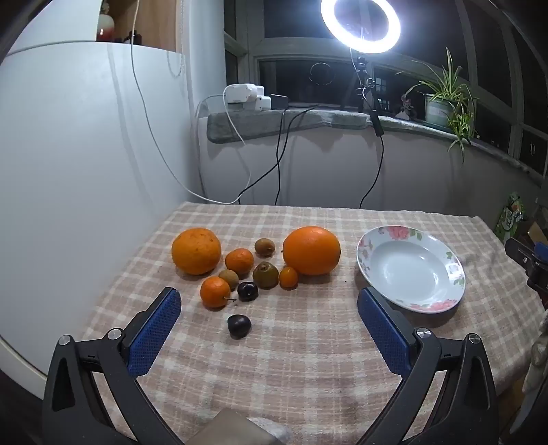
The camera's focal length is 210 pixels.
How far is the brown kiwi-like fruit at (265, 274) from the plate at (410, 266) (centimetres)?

22.0

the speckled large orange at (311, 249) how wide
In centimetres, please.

7.4

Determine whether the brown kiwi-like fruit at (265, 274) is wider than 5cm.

No.

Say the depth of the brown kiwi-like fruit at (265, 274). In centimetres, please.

26.1

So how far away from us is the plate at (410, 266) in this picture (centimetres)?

26.9

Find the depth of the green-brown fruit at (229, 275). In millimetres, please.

264

